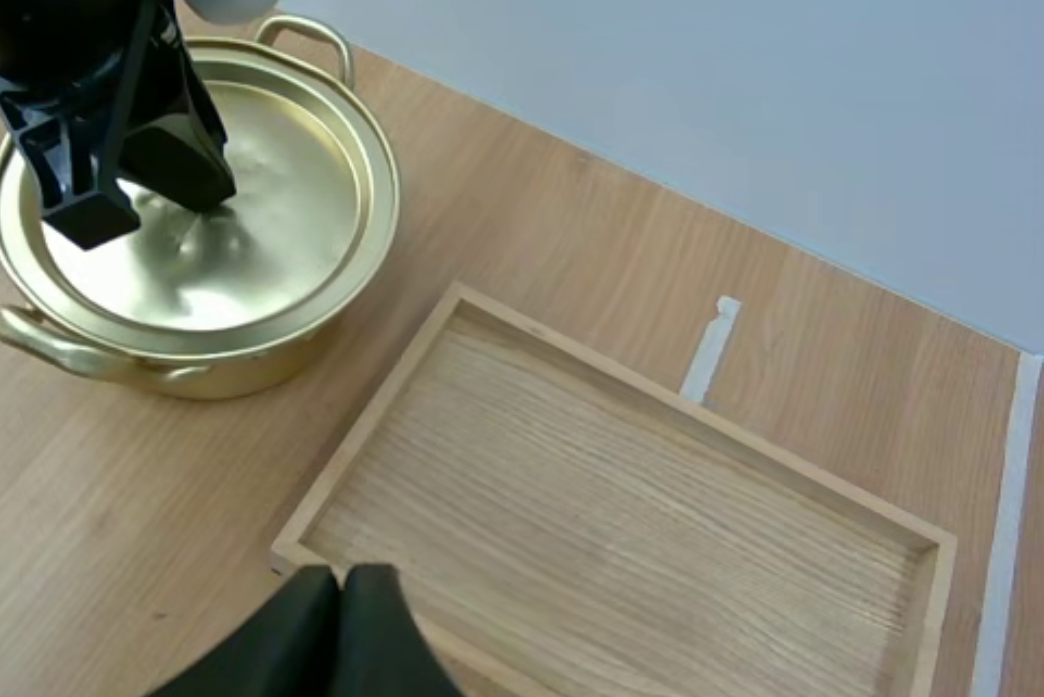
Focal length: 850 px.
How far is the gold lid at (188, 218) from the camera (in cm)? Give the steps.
True size ≈ 16.7 cm
Endpoints: (36, 304), (371, 117)
Size in pixels = sqrt((371 - 36)^2 + (304 - 117)^2) = 384 px
Distance from the camera = focal length * true size / size in pixels = 850 * 16.7 / 384 = 37.0 cm
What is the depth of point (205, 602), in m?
0.35
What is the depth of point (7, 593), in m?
0.34
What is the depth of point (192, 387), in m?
0.37
